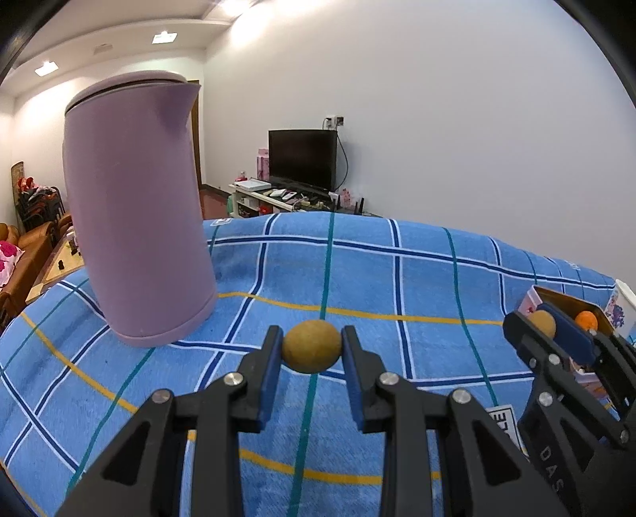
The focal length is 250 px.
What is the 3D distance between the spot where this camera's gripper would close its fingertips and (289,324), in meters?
0.092

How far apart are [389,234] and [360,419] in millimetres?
249

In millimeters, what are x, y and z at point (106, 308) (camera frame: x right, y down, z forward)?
(-192, 34, 165)

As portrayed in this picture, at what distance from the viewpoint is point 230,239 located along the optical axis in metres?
0.299

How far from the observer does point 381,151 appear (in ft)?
4.503

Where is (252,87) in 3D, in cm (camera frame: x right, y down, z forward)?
(-65.3, -204.8, 206.8)

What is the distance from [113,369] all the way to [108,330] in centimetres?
6.2

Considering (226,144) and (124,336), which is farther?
(226,144)

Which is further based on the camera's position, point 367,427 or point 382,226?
point 382,226

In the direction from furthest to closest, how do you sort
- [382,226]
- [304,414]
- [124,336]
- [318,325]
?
[382,226]
[124,336]
[304,414]
[318,325]

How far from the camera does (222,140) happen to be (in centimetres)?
292.0

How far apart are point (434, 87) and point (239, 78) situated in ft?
7.872

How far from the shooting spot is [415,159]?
48.01 inches

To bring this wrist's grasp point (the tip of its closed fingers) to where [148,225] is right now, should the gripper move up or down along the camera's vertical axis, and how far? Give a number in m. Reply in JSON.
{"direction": "up", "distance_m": 0.070}

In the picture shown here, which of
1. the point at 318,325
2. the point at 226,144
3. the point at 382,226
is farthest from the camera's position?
the point at 226,144

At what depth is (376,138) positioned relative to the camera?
135.9 centimetres

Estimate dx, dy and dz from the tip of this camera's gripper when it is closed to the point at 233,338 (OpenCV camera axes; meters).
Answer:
(-0.066, 0.021, 0.063)

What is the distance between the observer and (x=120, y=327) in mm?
172

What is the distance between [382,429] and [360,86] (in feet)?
5.888

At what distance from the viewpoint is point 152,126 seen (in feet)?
0.392

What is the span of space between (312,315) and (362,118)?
62.64 inches

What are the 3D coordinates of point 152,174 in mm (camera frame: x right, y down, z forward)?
(-115, -70, 138)

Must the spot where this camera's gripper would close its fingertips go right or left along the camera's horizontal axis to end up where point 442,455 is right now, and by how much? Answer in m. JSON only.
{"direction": "right", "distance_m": 0.040}

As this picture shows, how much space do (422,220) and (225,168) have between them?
282.4 centimetres

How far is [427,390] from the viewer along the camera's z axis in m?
0.163

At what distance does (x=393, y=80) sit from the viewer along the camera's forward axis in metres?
1.082
